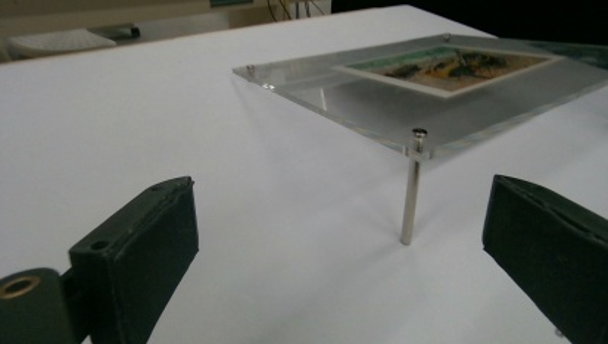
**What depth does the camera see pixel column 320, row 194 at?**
21.5 centimeters.

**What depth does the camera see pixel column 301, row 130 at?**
27.0 centimeters.

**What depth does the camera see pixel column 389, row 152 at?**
25.9 centimeters.

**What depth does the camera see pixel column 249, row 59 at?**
37.0 centimeters.

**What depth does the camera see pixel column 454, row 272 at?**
17.9 centimeters.

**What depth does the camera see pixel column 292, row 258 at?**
17.7 centimeters.

